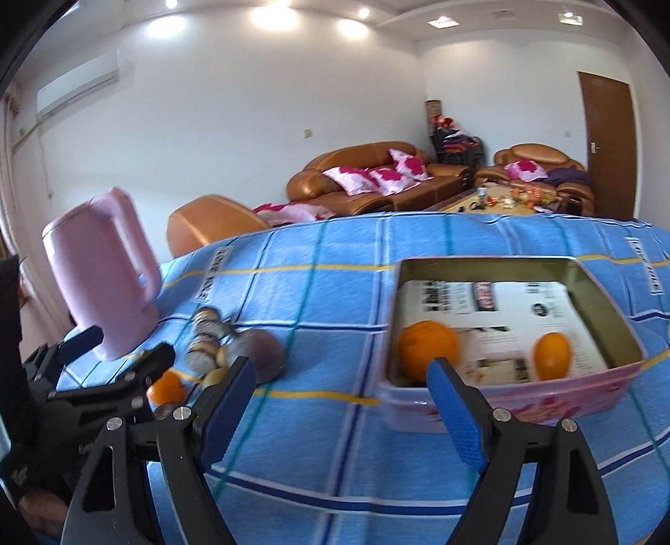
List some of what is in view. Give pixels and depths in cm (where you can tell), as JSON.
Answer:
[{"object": "tin", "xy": [518, 402], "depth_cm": 10.4}, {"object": "printed paper liner", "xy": [507, 311], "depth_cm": 20.7}, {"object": "kettle", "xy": [103, 273]}, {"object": "loose orange", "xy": [166, 387], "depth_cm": 17.8}]

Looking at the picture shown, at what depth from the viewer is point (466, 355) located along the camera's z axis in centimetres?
18.2

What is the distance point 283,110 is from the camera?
7.177 ft

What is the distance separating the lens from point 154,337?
28.6 centimetres

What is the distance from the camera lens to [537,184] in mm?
2085

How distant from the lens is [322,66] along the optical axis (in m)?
2.27

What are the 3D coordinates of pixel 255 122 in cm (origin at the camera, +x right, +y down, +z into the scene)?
(-73.4, -139.6, 205.9)

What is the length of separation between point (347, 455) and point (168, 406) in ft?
0.50

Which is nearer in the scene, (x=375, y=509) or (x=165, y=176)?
(x=375, y=509)

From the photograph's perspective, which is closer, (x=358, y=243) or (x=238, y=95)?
(x=358, y=243)

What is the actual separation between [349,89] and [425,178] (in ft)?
4.67

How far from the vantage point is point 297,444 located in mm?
142

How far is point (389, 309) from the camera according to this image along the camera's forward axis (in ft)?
0.59

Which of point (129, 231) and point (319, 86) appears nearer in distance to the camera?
point (129, 231)

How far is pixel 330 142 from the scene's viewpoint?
260.7 cm

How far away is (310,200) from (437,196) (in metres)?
1.25

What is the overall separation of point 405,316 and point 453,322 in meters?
0.04

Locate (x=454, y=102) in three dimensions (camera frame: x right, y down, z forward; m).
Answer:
(1.849, -2.729, 3.172)
